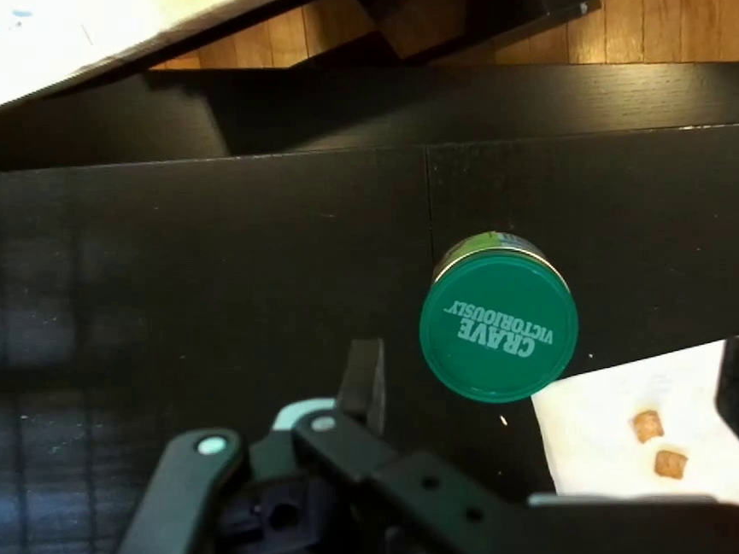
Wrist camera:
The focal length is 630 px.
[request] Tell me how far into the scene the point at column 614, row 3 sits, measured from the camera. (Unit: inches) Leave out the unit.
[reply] 41.4
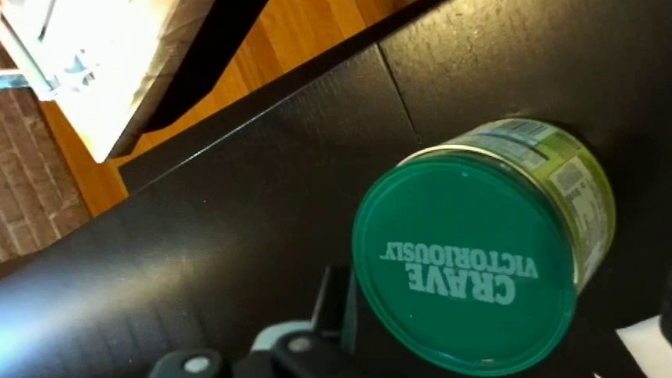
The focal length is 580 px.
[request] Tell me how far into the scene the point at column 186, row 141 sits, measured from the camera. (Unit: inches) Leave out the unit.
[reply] 36.9
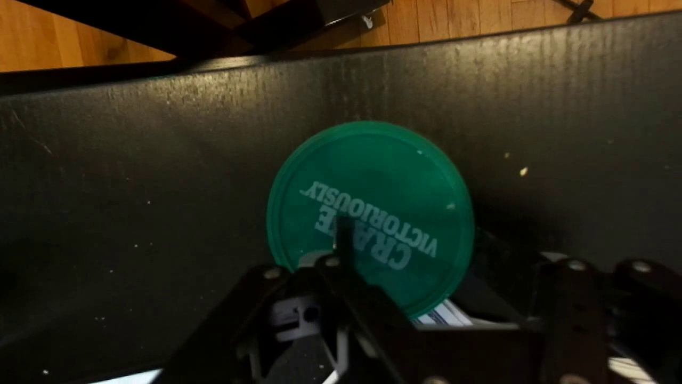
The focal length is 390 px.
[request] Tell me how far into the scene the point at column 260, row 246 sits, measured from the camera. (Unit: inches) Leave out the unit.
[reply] 7.3
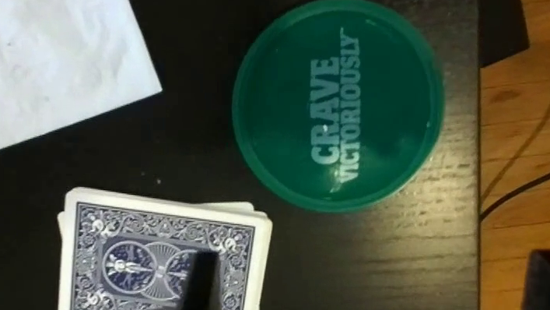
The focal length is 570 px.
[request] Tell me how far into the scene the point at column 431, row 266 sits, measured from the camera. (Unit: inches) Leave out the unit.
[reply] 10.3
